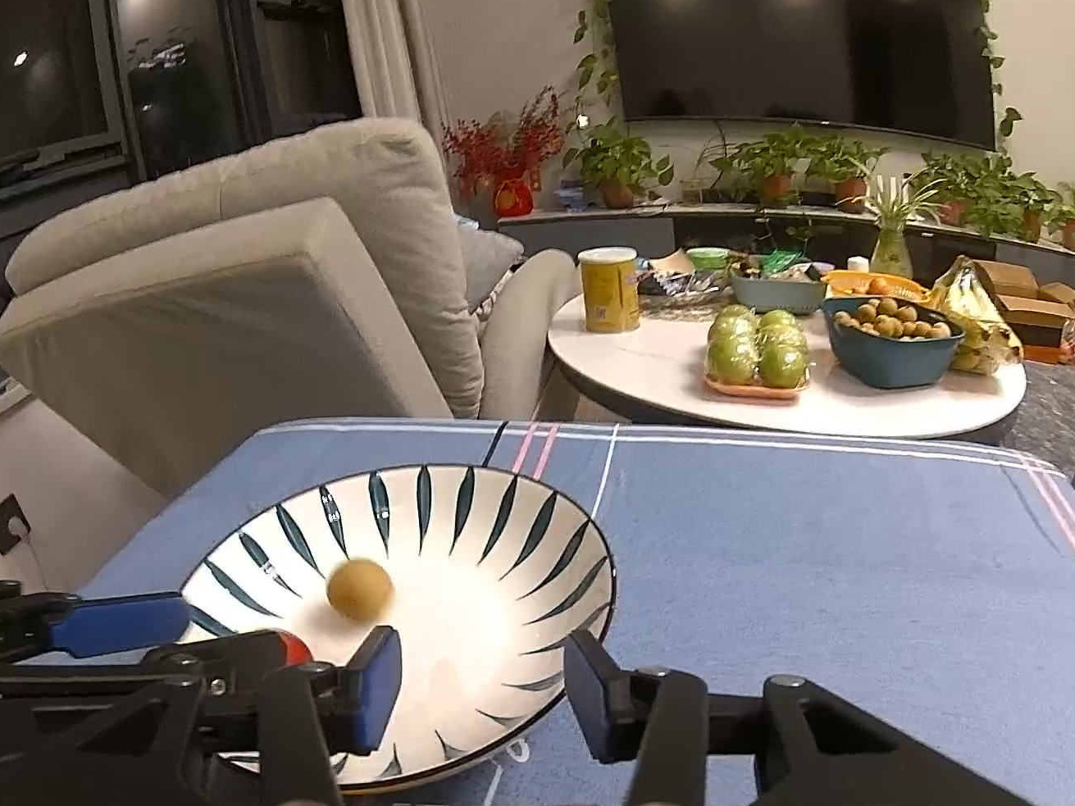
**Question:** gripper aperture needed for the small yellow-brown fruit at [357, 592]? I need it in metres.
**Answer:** around 0.028 m

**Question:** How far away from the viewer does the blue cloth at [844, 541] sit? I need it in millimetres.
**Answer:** around 257 mm

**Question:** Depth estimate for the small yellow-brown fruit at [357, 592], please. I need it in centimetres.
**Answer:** around 25.3 cm

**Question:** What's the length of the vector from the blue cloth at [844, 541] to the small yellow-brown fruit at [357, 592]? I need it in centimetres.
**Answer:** around 22.8 cm

